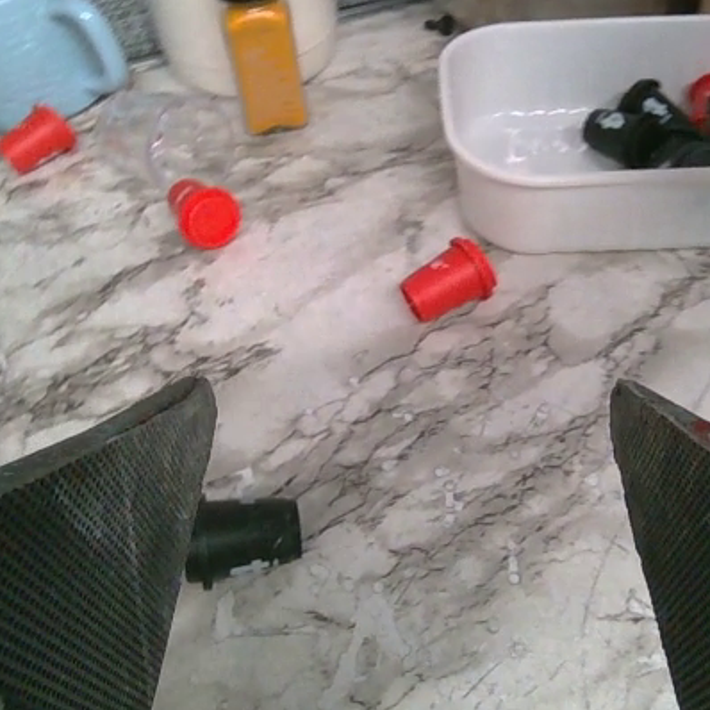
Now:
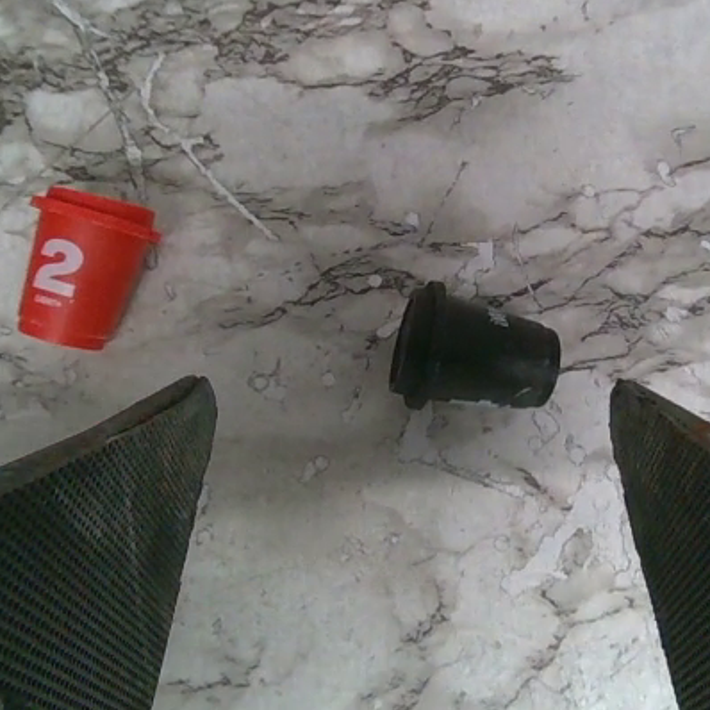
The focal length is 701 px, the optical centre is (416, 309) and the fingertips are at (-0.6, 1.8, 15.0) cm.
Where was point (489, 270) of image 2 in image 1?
[252, 484]
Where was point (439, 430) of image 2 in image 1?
[241, 608]
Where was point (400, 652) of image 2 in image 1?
out of view
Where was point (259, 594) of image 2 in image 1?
out of view
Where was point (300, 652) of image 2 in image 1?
out of view
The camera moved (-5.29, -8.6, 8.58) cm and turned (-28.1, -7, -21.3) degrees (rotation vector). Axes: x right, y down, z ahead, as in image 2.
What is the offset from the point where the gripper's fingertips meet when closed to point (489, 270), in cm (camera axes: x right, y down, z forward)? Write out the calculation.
In image 1: (252, 484)
Lens distortion: small
With the camera's turn undone = (252, 484) rotated by (28.1, 7, 21.3) degrees = (350, 84)
Shift in y = 84 - 270 = -186 px
Pixels from centre = 84 - 309 = -225 px
Depth = (focal length * move down - pixels from centre * move ahead) / shift = (701 * (-8.6) - (-225) * 8.58) / (-186) = (-6028.6 - (-1930.5)) / (-186) = -4098.1 / (-186) = 22.0 cm
Right of the camera = (x - centre x) * depth / focal length = (489 - 416) * 22.0 / 701 = 2.3 cm
Down from the camera = (y - centre y) * depth / focal length = (270 - 309) * 22.0 / 701 = -1.2 cm
Offset = (right, down, depth) - fingertips = (2.3, -1.2, 22.0) - (-0.6, 1.8, 15.0) = (2.9, -3.0, 7.0) cm
Would the fingertips close on that exact spot? no
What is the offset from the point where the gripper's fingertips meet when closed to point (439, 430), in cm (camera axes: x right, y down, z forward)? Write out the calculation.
In image 1: (241, 608)
Lens distortion: small
With the camera's turn undone = (241, 608) rotated by (28.1, 7, 21.3) degrees = (310, 191)
Shift in y = 191 - 430 = -239 px
Pixels from centre = 191 - 309 = -118 px
Depth = (focal length * move down - pixels from centre * move ahead) / shift = (701 * (-8.6) - (-118) * 8.58) / (-239) = (-6028.6 - (-1012.44)) / (-239) = -5016.16 / (-239) = 21.0 cm
Right of the camera = (x - centre x) * depth / focal length = (439 - 416) * 21.0 / 701 = 0.7 cm
Down from the camera = (y - centre y) * depth / focal length = (430 - 309) * 21.0 / 701 = 3.6 cm
Offset = (right, down, depth) - fingertips = (0.7, 3.6, 21.0) - (-0.6, 1.8, 15.0) = (1.3, 1.8, 6.0) cm
Would the fingertips close on that exact spot? no
